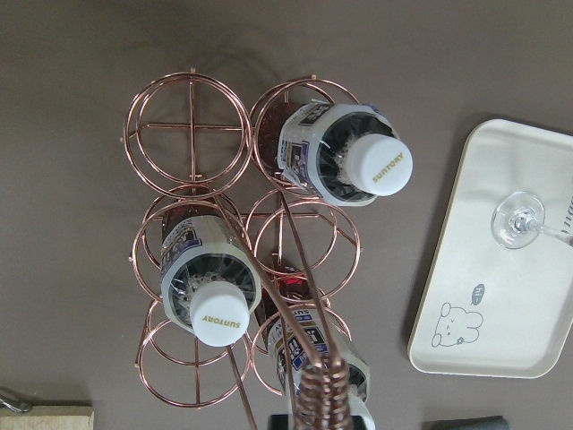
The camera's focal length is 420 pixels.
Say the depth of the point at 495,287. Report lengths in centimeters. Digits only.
51.2
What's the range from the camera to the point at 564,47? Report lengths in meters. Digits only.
0.449
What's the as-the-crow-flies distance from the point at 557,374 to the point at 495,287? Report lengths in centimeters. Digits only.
18.5
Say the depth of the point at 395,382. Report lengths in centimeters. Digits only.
51.9
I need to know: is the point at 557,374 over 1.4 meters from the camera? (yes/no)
No.
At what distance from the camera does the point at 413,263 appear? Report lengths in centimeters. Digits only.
48.0
